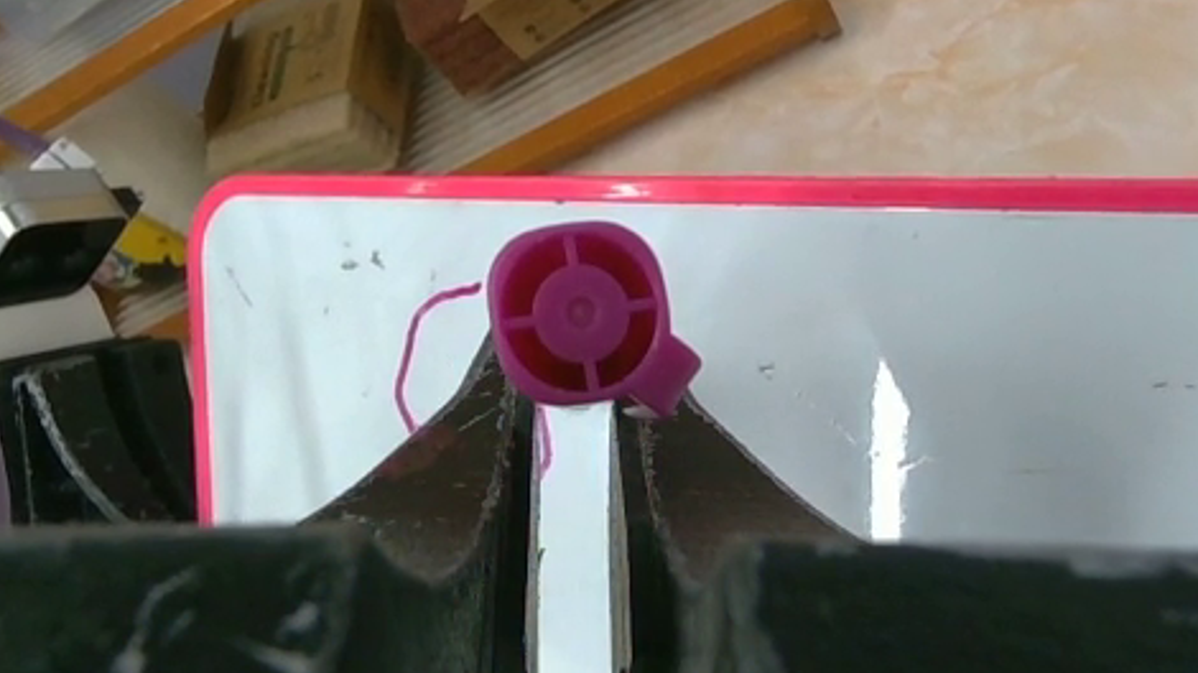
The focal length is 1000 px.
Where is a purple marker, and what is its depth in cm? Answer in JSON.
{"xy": [574, 291], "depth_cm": 9.6}
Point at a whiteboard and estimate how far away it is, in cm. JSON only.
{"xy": [964, 363], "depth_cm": 18.8}
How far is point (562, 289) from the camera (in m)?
0.096
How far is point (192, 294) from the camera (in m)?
0.303
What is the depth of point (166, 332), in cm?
57.3
